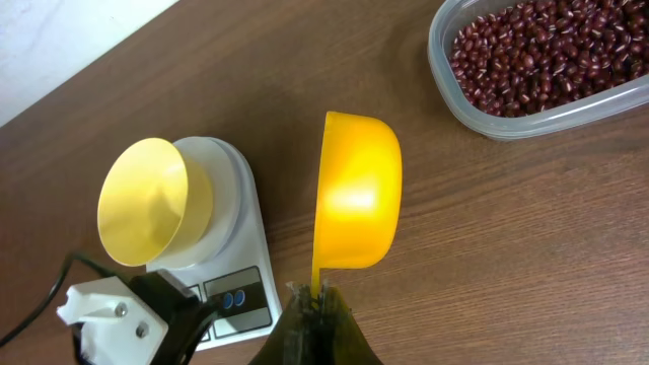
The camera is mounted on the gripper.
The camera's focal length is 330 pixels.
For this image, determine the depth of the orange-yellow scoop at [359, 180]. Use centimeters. 9.4 cm or so.
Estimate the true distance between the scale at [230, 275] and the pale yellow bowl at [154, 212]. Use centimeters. Somewhere around 11.2 cm.
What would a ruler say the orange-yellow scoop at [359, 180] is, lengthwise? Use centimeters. It measures roughly 4.7 cm.
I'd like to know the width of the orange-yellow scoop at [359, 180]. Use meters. Somewhere near 0.025 m.
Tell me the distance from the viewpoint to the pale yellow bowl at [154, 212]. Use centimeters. That's 34.9 cm.
